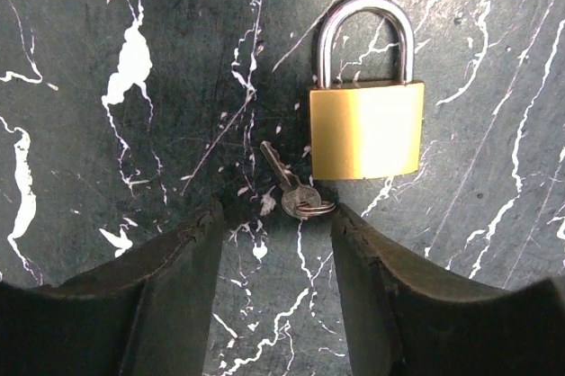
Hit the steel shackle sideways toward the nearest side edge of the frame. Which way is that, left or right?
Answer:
right
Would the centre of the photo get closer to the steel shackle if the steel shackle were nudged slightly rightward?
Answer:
no
